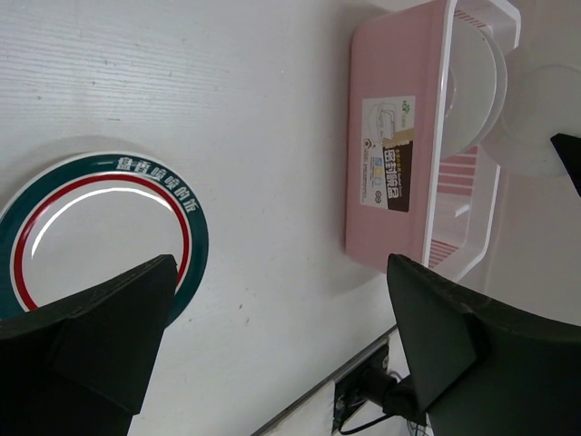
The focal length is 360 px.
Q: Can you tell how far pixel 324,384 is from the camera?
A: Roughly 620 mm.
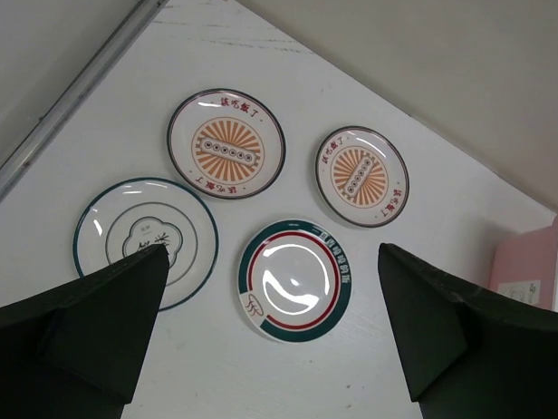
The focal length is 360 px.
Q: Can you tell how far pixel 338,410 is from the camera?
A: Roughly 504 mm.
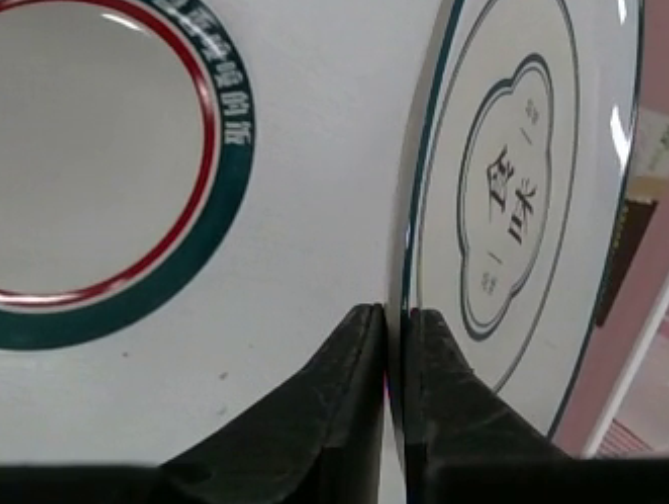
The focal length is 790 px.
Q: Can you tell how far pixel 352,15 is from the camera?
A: Roughly 424 mm.
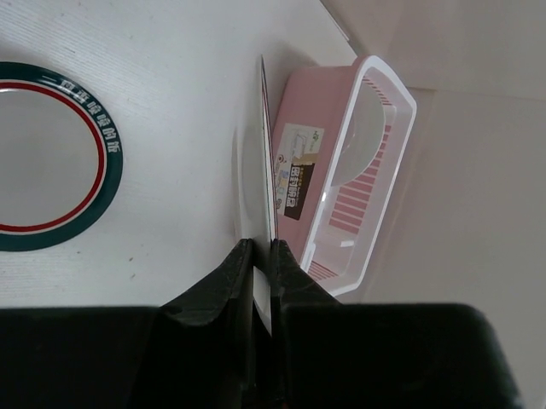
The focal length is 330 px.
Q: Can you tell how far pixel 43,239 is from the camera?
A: Roughly 339 mm.
